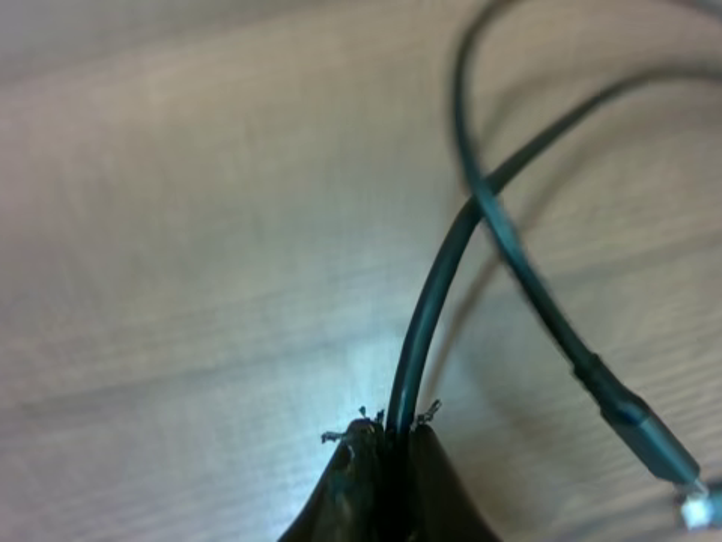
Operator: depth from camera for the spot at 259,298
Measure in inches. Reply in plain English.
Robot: Its depth is about 7.9 inches.
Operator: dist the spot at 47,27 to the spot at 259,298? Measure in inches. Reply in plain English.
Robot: roughly 7.4 inches
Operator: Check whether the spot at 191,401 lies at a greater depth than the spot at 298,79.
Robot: No.
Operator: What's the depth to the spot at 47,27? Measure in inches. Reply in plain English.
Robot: I'd say 10.2 inches.
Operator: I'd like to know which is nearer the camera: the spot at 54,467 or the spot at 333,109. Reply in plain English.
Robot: The spot at 54,467.
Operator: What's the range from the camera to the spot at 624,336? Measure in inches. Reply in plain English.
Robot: Roughly 7.0 inches from the viewpoint.
